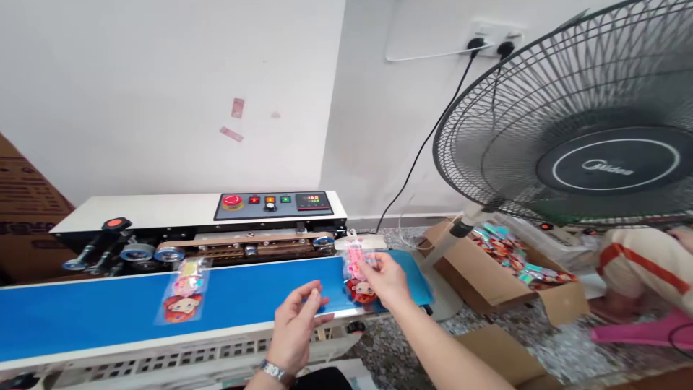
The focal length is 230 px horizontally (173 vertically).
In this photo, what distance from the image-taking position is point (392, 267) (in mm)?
415

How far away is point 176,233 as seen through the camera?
1.418 ft

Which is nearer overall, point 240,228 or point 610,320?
point 240,228

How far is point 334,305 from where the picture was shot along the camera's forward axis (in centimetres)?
46.9

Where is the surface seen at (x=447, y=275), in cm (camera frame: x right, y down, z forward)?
(40.6, 43.8, 98.7)

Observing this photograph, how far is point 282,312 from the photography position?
0.325m

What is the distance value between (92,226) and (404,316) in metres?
0.535

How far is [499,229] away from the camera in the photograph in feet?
3.213

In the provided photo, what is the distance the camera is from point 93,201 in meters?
0.422

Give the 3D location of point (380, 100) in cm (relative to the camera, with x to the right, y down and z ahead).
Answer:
(9.8, -37.7, 68.6)

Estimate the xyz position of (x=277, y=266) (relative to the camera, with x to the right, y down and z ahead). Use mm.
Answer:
(-142, 195, 457)

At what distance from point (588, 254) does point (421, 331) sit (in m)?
1.127

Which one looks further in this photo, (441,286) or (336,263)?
(441,286)

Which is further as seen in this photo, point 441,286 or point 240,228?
point 441,286

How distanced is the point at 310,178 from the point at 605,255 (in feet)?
3.715

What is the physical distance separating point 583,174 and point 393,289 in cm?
35.1

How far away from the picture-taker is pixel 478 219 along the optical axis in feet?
2.205

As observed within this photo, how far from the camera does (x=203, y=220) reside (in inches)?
17.16

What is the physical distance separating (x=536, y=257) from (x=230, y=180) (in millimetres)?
1175

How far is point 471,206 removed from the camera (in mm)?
645

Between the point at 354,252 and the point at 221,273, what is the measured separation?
0.268 m
